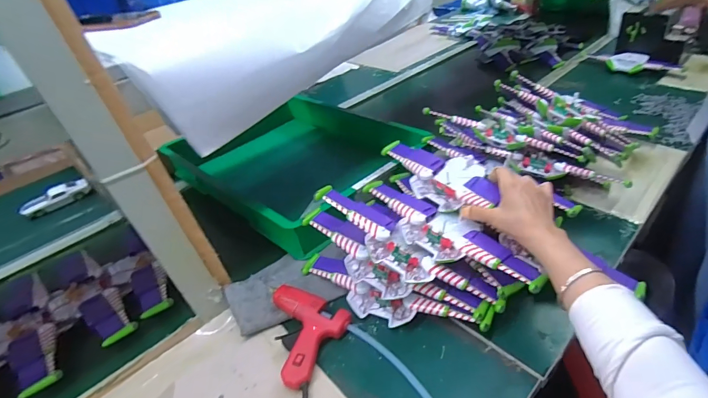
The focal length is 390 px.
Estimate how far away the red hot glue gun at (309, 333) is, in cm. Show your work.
Opposite edges: (296, 287), (296, 390)
Actual size ≈ 13.8 cm
Apparent size = 390 - 287 = 103 px
Distance = focal length * actual size / apparent size = 390 * 13.8 / 103 = 52.3 cm
